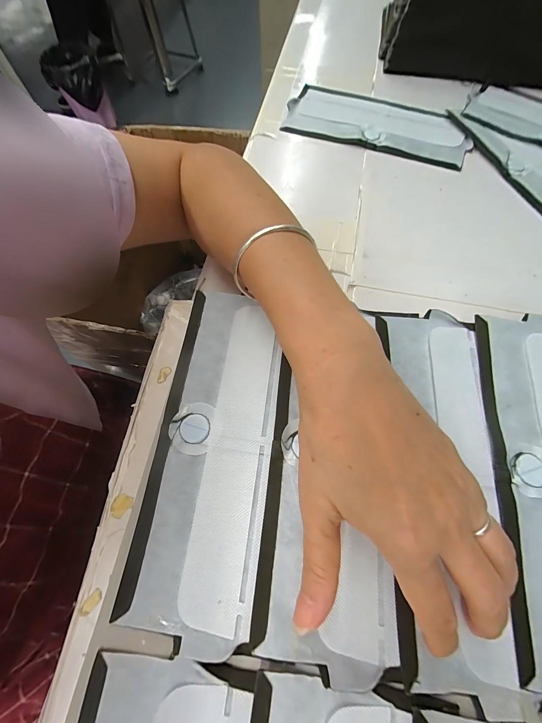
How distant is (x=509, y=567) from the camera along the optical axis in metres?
0.142

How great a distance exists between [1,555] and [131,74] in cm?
227.2

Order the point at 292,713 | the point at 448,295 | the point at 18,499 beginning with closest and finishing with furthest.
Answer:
the point at 292,713 → the point at 18,499 → the point at 448,295

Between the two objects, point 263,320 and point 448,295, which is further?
point 448,295

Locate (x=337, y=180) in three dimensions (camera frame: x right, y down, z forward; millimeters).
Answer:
(82, -223, 357)

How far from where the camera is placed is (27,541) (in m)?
0.202

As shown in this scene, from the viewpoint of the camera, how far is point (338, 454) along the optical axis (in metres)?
0.144

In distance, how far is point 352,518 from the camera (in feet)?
0.474

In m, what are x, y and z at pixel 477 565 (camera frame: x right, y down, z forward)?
(0.096, 0.095, 0.135)

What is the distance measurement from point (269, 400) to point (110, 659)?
0.568ft

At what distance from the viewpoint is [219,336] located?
24.0 cm

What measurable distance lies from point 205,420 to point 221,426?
0.013 meters

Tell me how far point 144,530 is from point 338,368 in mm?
163

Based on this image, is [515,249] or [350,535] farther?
[515,249]

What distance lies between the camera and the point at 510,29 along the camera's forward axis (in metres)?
0.371

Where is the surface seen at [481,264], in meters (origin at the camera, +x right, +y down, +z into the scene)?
(0.212, -0.098, 0.294)

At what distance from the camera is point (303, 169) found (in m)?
0.367

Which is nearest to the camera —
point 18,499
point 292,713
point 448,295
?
point 292,713

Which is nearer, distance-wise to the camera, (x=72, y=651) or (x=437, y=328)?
(x=72, y=651)

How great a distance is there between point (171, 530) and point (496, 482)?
217mm

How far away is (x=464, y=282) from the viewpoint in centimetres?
28.8

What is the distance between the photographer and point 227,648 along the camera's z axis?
166 millimetres

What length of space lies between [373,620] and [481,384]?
17.5cm
